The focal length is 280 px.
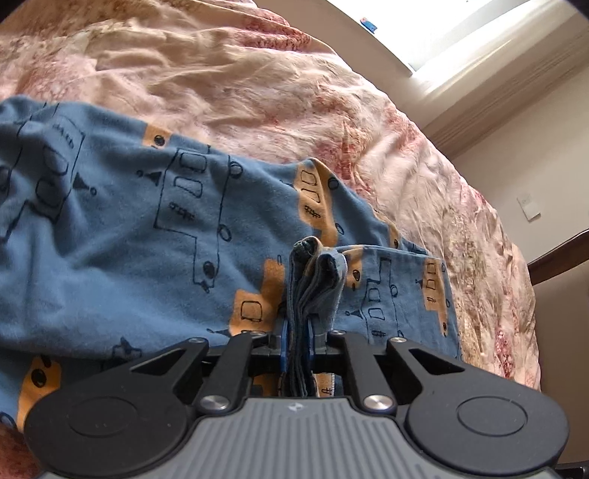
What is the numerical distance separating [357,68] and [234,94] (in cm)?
147.5

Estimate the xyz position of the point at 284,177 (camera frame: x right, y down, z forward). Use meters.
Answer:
(-0.007, -0.044, 0.193)

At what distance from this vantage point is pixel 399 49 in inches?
63.49

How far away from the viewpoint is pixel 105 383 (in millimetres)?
57

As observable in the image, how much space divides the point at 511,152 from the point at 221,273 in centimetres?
178.0

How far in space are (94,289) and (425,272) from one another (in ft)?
0.873

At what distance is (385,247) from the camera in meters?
0.226

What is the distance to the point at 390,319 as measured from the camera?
0.202 metres

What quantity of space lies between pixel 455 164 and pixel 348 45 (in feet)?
3.291

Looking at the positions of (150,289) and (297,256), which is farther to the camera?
(297,256)

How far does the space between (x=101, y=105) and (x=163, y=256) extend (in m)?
0.114

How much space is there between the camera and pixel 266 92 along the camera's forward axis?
23.1cm

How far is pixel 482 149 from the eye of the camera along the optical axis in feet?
4.615

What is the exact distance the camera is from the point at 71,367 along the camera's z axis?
7.4 cm

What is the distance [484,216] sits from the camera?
0.552m

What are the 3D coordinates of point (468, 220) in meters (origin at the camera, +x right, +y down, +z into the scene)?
(0.340, -0.042, 0.469)

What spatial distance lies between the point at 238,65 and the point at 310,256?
192 millimetres

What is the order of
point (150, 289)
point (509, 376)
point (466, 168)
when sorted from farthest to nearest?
point (466, 168)
point (509, 376)
point (150, 289)

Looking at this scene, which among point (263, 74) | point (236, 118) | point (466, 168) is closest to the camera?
point (236, 118)

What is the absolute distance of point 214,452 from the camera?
4.2 centimetres

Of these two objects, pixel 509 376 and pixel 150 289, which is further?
pixel 509 376

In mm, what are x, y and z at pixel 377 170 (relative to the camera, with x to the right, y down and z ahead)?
(94, -79, 301)

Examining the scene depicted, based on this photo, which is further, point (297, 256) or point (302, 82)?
point (302, 82)
